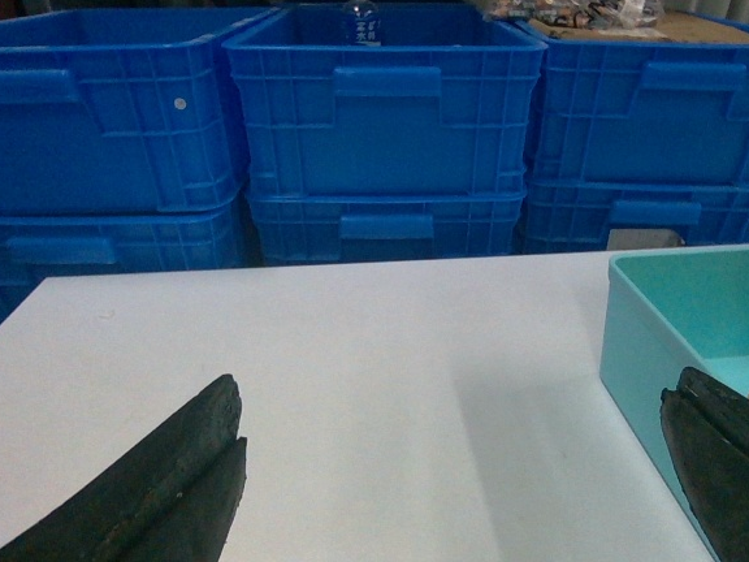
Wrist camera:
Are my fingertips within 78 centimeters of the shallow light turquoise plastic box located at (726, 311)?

Yes.

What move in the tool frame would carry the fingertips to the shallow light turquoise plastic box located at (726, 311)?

23.2 centimeters right, 16.3 centimeters down and 24.7 centimeters forward.

